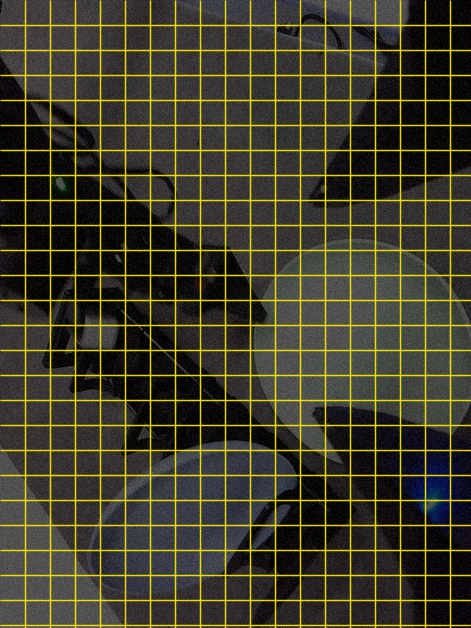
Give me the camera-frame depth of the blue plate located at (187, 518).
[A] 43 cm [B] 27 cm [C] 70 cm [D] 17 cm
A

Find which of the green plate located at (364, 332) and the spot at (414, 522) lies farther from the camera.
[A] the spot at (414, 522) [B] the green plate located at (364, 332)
B

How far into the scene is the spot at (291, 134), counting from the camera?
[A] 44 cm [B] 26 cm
A

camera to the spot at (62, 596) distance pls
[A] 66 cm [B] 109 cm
A

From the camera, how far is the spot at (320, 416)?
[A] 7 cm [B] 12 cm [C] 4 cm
B

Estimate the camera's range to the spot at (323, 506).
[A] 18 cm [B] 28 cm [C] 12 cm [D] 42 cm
D

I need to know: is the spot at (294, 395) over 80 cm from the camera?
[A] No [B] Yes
A

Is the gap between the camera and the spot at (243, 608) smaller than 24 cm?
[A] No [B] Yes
A

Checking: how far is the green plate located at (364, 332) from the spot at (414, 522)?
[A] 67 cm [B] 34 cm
B

